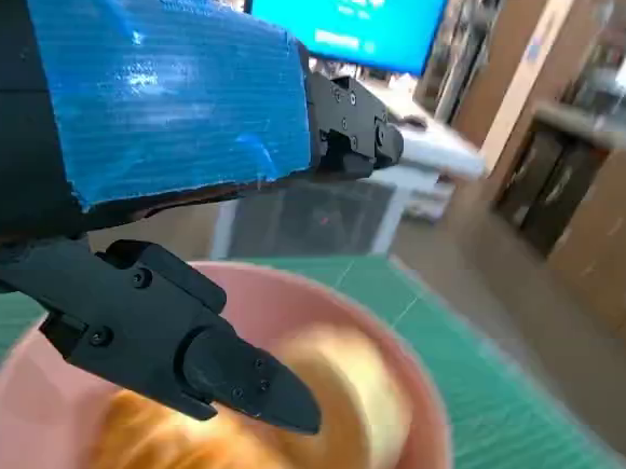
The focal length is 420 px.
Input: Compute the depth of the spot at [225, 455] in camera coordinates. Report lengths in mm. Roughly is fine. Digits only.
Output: 180
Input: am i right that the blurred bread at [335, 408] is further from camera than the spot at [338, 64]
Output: no
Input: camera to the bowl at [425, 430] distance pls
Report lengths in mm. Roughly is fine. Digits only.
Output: 209
